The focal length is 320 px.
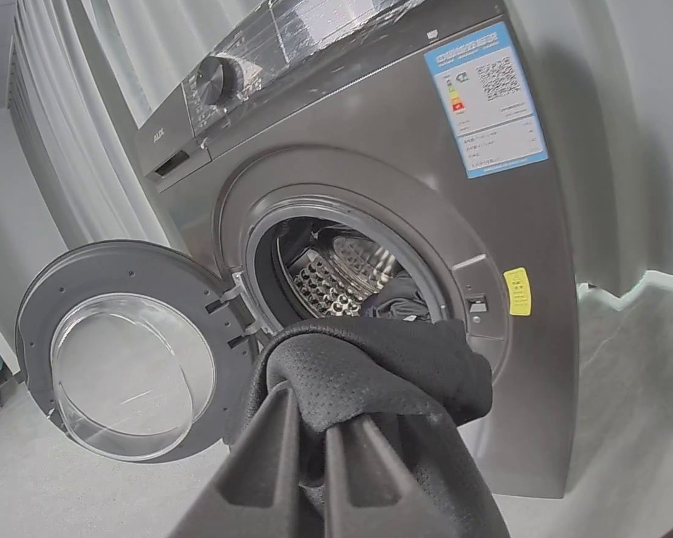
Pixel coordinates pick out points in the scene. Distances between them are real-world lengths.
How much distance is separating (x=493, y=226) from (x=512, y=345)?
0.144m

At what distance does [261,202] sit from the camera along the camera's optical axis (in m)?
0.419

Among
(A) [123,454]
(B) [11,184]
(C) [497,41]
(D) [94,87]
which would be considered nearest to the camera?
(C) [497,41]

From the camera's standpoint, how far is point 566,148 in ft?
2.171

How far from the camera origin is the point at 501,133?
223 mm

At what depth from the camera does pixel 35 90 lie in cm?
151.8

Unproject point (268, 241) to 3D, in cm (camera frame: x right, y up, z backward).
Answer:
(-10.3, 4.1, -47.9)

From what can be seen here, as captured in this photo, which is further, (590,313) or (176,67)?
(176,67)

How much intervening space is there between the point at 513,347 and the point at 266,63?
39.9 cm

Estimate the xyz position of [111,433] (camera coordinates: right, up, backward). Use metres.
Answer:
(-0.414, -0.332, -0.498)

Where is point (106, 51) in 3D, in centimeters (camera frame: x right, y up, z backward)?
(-103.6, 95.2, -99.8)

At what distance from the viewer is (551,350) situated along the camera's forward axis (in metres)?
0.307

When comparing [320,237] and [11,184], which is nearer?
[320,237]

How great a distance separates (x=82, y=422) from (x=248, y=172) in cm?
55.4

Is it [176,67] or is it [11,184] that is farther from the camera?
[11,184]

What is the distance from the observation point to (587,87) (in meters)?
0.525

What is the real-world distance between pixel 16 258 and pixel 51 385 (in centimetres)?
409.5

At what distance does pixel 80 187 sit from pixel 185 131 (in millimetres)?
2033

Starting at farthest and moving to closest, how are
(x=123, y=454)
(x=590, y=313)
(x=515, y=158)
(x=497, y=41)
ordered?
(x=590, y=313) > (x=123, y=454) > (x=515, y=158) > (x=497, y=41)

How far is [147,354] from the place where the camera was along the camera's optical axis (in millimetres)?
494

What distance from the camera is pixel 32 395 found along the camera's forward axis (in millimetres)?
432

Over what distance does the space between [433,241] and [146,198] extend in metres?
1.400

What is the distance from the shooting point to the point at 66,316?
431mm
